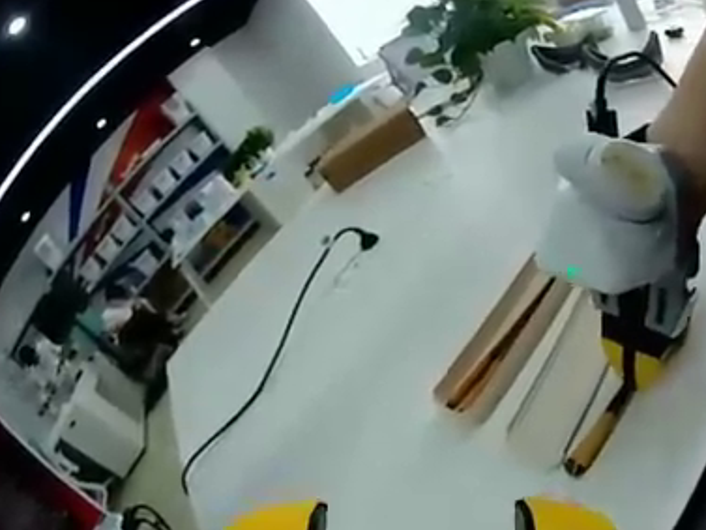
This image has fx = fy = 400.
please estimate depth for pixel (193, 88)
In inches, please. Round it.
184

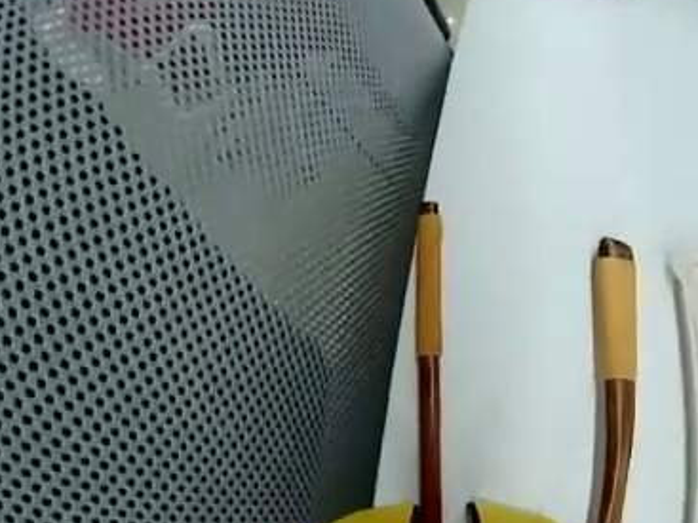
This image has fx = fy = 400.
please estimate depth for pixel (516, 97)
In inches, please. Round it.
7

